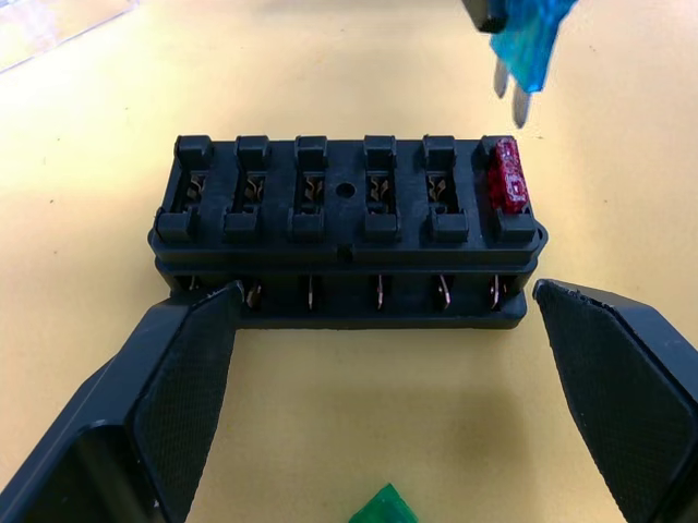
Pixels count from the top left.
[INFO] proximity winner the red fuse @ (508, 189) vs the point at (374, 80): red fuse @ (508, 189)
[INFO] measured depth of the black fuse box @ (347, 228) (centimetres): 10.2
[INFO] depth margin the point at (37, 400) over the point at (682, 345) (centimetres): 4.5
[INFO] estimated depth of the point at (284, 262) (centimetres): 10.2
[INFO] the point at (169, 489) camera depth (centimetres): 6.4
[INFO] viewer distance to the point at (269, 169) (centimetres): 11.2
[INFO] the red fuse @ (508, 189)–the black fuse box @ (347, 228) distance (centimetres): 3.9
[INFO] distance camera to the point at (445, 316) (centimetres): 11.0
